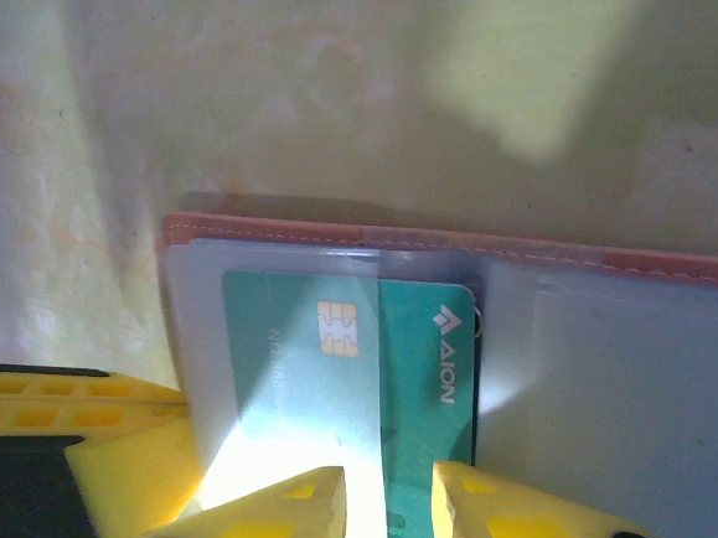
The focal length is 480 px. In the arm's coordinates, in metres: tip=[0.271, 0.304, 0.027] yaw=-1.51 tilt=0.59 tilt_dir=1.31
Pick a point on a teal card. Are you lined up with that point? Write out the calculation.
Teal card: pixel (414, 358)
Spot straight below the gripper: (413, 462)
Offset right in the image ~ 0.001 m
Offset up in the image ~ 0.023 m
Image right, in the arm's axes = (cos(yaw), sin(yaw)) = (cos(-1.51), sin(-1.51)) = (0.061, -0.998)
Image up, in the arm's axes = (-sin(yaw), cos(yaw)) = (0.998, 0.061)
Move = offset right * image right + offset up * image up = 0.001 * (0.061, -0.998) + 0.023 * (0.998, 0.061) = (0.023, 0.000) m
Target = tip + move = (0.271, 0.304) + (0.023, 0.000) = (0.294, 0.304) m
Distance to move = sqrt(0.023**2 + 0.000**2) = 0.023 m
Lined up (within 0.02 m)? 0.023 >= 0.02, so no
